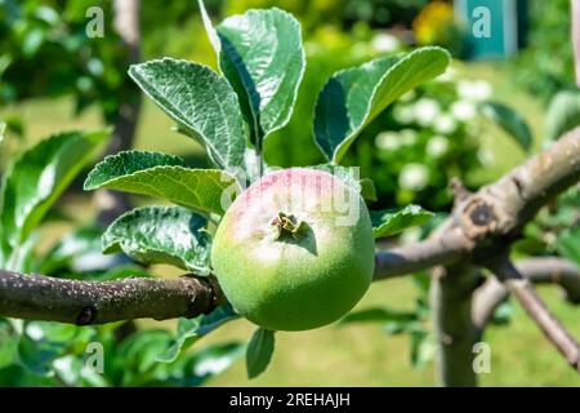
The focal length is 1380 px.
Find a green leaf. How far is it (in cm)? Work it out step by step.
Location: (164, 180)
Edges: (94, 168), (237, 192)
Size in pixels = √((237 − 94)² + (192 − 168)²) = 145 px
Physical size ≈ 5.7 cm
Distance from the camera = focal length × physical size ÷ size in pixels = 1380 × 5.7 ÷ 145 = 54.2 cm
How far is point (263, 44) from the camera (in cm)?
61.9
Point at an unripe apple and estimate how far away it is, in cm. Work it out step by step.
Location: (294, 251)
Edges: (237, 310), (352, 189)
Size in pixels = √((352 − 237)² + (310 − 189)²) = 167 px
Physical size ≈ 5.9 cm
Distance from the camera = focal length × physical size ÷ size in pixels = 1380 × 5.9 ÷ 167 = 48.8 cm
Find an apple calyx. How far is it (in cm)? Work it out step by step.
Location: (288, 226)
Edges: (271, 222), (303, 229)
Size in pixels = √((303 − 271)² + (229 − 222)²) = 33 px
Physical size ≈ 1.2 cm
Distance from the camera = focal length × physical size ÷ size in pixels = 1380 × 1.2 ÷ 33 = 50.2 cm
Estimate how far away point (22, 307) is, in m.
0.43
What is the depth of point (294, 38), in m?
0.60
